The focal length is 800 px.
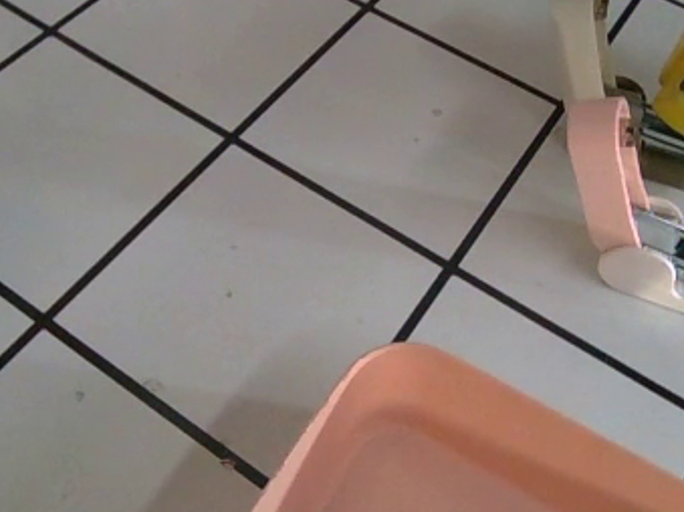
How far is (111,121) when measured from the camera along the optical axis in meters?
0.315

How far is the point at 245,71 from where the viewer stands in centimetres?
33.5

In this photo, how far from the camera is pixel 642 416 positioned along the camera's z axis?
0.871 ft

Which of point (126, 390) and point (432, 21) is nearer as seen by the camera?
point (126, 390)

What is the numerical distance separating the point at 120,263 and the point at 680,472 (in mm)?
198

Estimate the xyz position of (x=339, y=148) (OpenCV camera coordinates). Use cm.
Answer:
(-0.1, -4.3, 31.6)

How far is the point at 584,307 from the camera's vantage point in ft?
0.938

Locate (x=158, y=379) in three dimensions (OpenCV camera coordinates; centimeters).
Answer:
(-5.9, 3.9, 26.0)

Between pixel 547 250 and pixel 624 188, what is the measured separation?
0.172ft

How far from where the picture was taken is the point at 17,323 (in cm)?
26.7

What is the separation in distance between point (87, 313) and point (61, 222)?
40mm

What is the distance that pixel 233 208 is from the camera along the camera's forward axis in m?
0.297

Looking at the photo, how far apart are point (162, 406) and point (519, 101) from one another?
0.192m

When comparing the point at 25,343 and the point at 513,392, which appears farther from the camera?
the point at 25,343

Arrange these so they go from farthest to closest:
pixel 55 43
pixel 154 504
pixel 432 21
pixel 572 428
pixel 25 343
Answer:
pixel 432 21
pixel 55 43
pixel 25 343
pixel 154 504
pixel 572 428

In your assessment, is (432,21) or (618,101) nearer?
(618,101)

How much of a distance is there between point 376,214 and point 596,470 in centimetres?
12.1

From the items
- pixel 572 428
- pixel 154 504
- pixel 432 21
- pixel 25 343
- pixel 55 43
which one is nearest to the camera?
pixel 572 428

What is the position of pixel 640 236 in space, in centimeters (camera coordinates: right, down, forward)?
(10.3, -0.7, 27.5)

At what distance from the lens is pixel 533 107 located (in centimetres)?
33.6

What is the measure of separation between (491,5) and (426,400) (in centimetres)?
21.1

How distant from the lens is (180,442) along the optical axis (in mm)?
250

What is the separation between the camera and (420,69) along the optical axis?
343 millimetres
